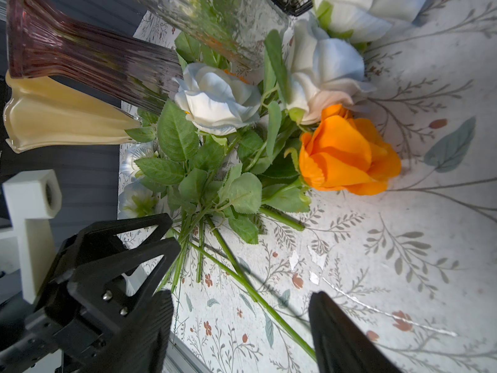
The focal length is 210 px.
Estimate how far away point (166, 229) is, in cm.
23.6
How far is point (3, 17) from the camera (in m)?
0.567
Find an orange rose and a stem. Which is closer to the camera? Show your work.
Orange rose: at (347, 158), depth ≈ 12.8 cm
Stem: at (268, 213), depth ≈ 22.6 cm
Comparison: 12.8 < 22.6
Closer: orange rose
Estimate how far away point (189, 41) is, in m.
0.291
